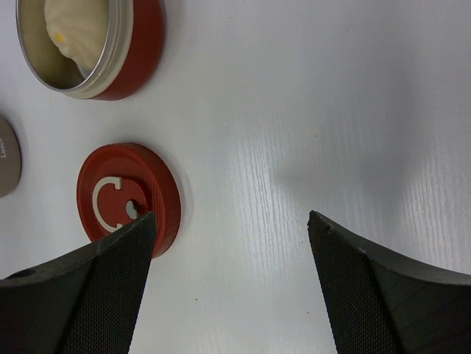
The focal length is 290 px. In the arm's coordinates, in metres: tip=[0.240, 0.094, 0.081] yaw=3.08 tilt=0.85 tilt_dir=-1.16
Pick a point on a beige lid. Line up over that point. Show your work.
Beige lid: pixel (10, 156)
Spot straight below the gripper: (276, 194)
Error right in the picture ≈ -0.324 m
Error up in the picture ≈ 0.022 m
Picture right, in the arm's axes = (cos(yaw), sin(yaw)) = (cos(3.08), sin(3.08)) = (-0.998, 0.062)
Picture up, in the arm's axes = (-sin(yaw), cos(yaw)) = (-0.062, -0.998)
Move = error right * picture right + error up * picture up = -0.324 * (-0.998, 0.062) + 0.022 * (-0.062, -0.998) = (0.322, -0.042) m
New position = tip + move = (0.240, 0.094) + (0.322, -0.042) = (0.562, 0.052) m
Length of the move = sqrt(0.322^2 + (-0.042)^2) = 0.325 m
Lined up before moving (within 0.02 m)? 0.325 >= 0.02, so no
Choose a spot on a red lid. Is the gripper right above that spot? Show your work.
Red lid: pixel (123, 176)
Spot straight below the gripper: (276, 194)
Error right in the picture ≈ -0.143 m
Error up in the picture ≈ 0.007 m
Picture right, in the arm's axes = (cos(yaw), sin(yaw)) = (cos(3.08), sin(3.08)) = (-0.998, 0.062)
Picture up, in the arm's axes = (-sin(yaw), cos(yaw)) = (-0.062, -0.998)
Move = error right * picture right + error up * picture up = -0.143 * (-0.998, 0.062) + 0.007 * (-0.062, -0.998) = (0.142, -0.016) m
New position = tip + move = (0.240, 0.094) + (0.142, -0.016) = (0.382, 0.078) m
Length of the move = sqrt(0.142^2 + (-0.016)^2) = 0.143 m
Lined up (within 0.02 m)? 0.143 >= 0.02, so no
